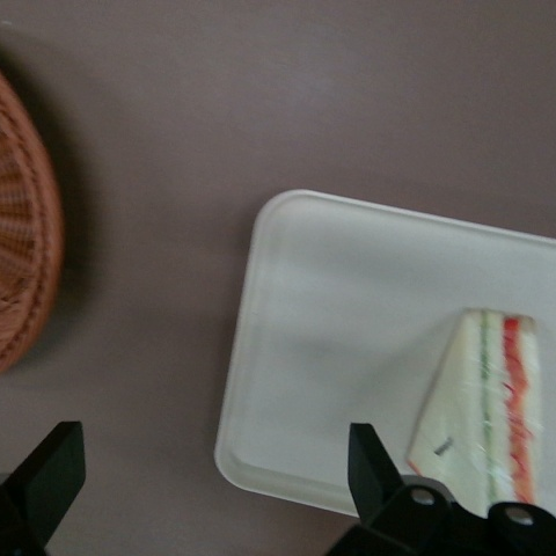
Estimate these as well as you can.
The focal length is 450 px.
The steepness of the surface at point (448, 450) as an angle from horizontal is 80°.
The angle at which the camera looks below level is 73°.
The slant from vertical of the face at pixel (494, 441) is 45°.
